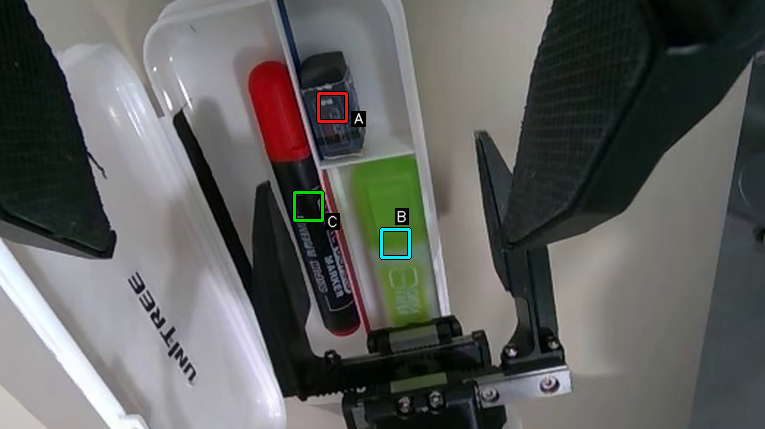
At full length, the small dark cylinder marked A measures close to 36 millimeters.
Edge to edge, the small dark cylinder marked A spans 18 millimeters.
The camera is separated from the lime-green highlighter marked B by 229 millimeters.
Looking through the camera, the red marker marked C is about 217 millimeters away.
